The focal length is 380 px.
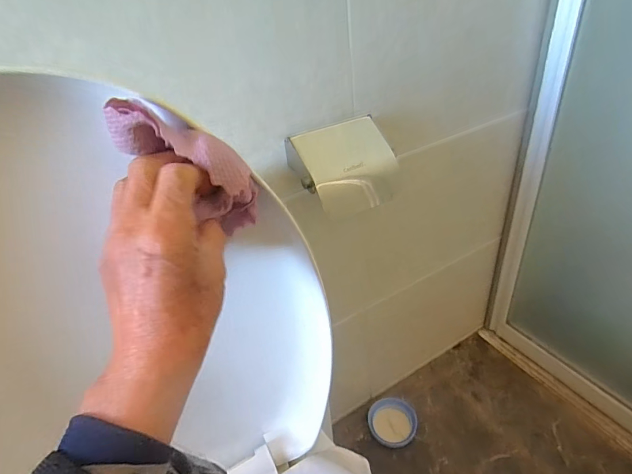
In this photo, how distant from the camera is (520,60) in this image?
654 millimetres

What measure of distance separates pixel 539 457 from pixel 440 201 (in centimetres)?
56.7

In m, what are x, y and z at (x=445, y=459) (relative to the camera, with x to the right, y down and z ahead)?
(0.273, 0.471, 0.801)

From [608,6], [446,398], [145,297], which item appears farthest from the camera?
[446,398]

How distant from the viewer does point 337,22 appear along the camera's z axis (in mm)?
465

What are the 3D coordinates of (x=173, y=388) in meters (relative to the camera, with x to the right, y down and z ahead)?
(-0.079, 0.084, 0.212)

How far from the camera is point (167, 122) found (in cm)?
25.0

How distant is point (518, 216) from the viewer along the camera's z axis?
2.712ft

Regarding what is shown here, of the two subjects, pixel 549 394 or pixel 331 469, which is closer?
pixel 331 469

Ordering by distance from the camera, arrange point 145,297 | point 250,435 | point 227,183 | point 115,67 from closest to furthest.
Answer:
point 145,297, point 227,183, point 115,67, point 250,435

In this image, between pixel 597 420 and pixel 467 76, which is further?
pixel 597 420

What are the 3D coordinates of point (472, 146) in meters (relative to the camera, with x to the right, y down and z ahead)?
(0.293, -0.169, 0.711)

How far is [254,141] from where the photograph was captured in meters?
0.477

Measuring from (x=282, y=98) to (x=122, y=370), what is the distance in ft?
1.204

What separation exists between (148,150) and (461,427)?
0.893m

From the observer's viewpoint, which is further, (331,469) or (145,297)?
(331,469)

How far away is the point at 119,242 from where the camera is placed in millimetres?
217

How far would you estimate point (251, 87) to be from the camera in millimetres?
449

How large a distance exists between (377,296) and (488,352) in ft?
1.476

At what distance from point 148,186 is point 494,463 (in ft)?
2.873

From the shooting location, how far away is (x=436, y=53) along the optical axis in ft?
1.824

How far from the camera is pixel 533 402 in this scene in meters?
0.871

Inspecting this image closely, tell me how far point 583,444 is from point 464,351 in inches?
11.66
